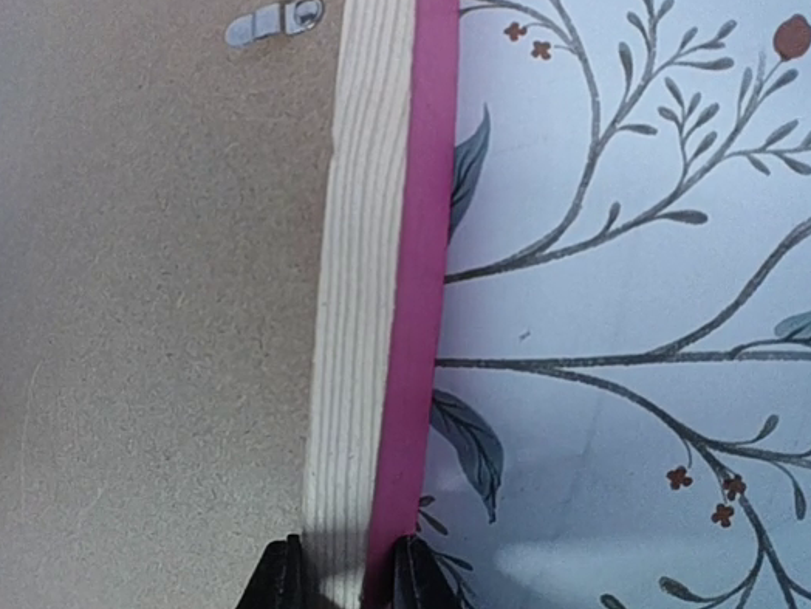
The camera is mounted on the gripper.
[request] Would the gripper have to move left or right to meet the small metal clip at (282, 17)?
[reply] Left.
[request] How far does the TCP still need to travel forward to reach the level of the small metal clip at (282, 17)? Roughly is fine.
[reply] 6 cm.
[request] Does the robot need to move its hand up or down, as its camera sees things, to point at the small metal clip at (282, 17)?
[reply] Up.
